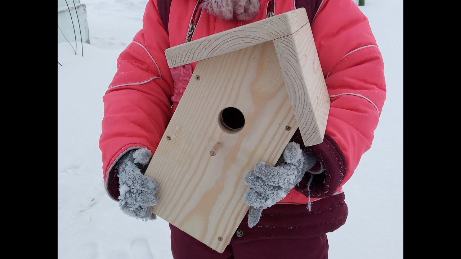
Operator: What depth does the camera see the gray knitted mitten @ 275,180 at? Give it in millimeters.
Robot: About 606 millimeters
